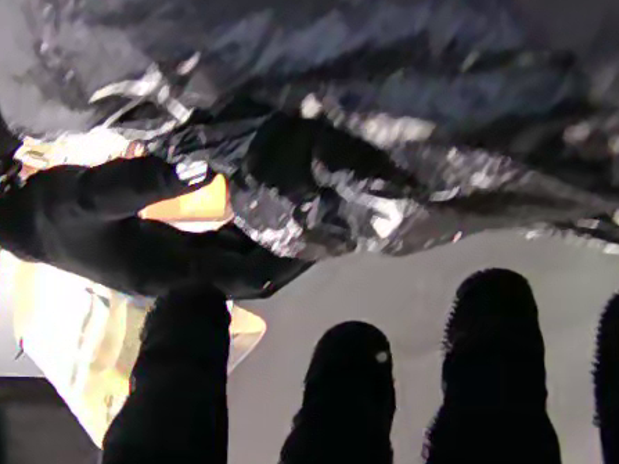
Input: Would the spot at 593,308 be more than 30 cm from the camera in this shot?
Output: Yes.
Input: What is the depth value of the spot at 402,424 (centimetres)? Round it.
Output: It's about 82 cm away.
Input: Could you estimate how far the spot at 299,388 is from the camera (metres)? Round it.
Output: It's 0.98 m away.
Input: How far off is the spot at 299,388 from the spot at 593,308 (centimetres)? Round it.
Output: Looks like 44 cm.
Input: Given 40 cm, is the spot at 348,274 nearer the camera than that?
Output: No.
